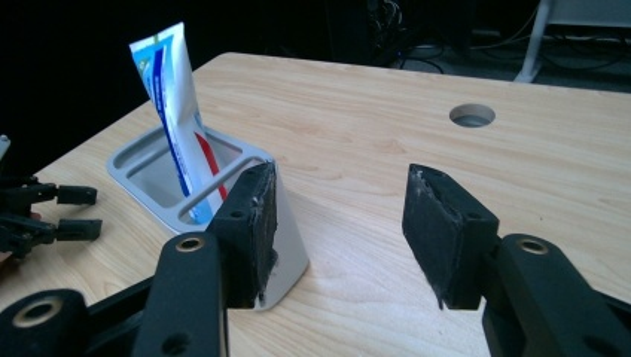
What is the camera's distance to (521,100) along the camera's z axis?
0.383 meters

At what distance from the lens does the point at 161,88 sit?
0.220 meters

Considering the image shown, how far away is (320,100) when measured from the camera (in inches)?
18.70

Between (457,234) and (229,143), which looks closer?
(457,234)

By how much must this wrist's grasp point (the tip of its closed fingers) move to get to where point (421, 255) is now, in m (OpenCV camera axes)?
(0.022, 0.015, -0.021)

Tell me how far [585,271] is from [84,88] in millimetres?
934

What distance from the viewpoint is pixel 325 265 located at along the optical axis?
0.280 m

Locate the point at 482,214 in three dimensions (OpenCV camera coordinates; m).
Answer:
(0.038, 0.008, 0.073)

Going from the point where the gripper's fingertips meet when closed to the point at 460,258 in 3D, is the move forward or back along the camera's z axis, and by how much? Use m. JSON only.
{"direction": "back", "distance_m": 0.039}

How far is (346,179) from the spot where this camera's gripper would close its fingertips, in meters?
0.239

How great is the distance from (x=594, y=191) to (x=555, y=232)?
61 mm

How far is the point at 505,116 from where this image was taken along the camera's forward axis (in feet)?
1.205

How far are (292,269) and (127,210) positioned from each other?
249mm

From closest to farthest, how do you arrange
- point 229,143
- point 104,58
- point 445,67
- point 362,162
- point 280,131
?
point 229,143
point 362,162
point 280,131
point 104,58
point 445,67

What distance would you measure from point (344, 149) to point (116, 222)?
28.2cm

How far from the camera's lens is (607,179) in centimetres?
28.3

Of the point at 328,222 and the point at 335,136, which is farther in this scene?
the point at 335,136

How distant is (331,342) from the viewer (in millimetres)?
234

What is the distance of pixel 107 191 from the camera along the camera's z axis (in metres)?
0.426

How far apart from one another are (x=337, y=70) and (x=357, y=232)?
12.89 inches

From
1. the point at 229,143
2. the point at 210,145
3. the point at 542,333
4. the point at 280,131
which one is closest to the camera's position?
the point at 542,333

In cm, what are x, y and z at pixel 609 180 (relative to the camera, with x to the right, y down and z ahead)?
(25.7, 0.2, 28.1)

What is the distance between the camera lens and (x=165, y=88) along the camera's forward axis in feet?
0.715

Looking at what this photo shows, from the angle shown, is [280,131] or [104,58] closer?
[280,131]

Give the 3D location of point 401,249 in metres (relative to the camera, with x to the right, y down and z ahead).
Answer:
(0.074, 0.061, 0.276)

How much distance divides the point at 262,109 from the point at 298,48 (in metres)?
1.246

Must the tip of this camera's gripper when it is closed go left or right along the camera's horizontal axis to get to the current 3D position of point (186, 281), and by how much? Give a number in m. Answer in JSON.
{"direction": "left", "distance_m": 0.032}
